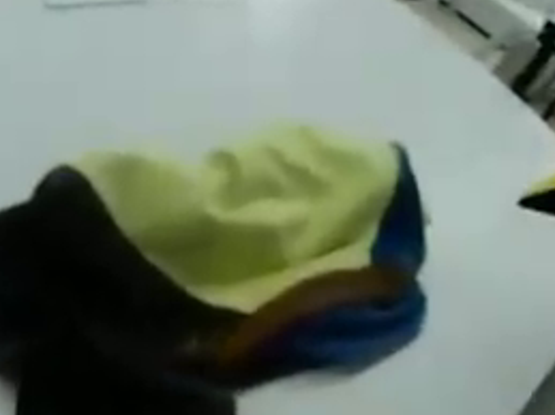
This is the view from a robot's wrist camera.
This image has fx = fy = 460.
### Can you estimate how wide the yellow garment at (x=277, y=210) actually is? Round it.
0.09 metres

